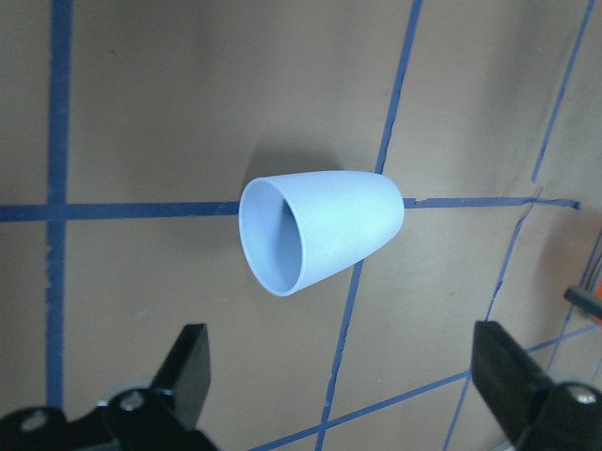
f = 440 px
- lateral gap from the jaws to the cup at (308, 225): 1.5 cm to the left
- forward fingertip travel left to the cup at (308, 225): 12.2 cm
